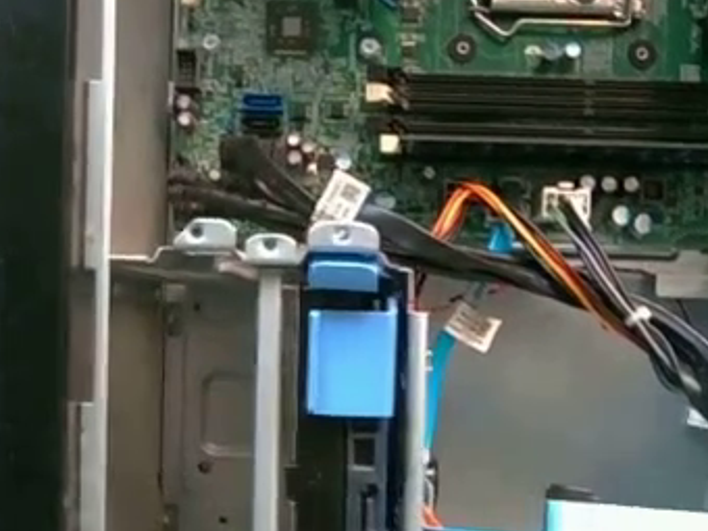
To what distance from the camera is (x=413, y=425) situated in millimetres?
212

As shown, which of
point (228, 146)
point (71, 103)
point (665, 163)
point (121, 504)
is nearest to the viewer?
point (71, 103)

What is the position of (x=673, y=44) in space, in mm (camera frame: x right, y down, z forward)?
(134, -92, 350)

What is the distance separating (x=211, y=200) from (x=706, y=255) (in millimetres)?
212

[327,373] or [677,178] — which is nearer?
[327,373]

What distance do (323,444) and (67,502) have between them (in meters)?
0.06

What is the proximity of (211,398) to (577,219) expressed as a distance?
0.558ft

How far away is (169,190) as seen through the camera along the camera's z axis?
32.0 cm

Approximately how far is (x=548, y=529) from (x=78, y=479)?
0.363ft

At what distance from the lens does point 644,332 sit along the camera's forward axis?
11.16 inches

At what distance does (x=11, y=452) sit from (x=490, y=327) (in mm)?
170

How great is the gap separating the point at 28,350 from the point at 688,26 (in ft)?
0.97

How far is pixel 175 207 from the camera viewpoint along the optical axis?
1.092ft

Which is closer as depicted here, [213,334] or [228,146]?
[228,146]

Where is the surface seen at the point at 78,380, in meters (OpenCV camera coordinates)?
(-0.064, 0.027, 0.192)

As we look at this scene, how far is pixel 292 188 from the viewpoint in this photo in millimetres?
285

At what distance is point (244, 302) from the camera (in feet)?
1.17

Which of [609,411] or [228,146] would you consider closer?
[228,146]

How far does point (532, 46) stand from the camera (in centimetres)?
35.1

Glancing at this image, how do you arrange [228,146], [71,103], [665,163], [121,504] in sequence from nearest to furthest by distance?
[71,103]
[121,504]
[228,146]
[665,163]

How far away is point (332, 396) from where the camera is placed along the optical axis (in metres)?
0.20

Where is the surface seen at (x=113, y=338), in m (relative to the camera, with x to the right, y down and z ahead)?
(-0.083, 0.025, 0.283)

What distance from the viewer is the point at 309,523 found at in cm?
20.5
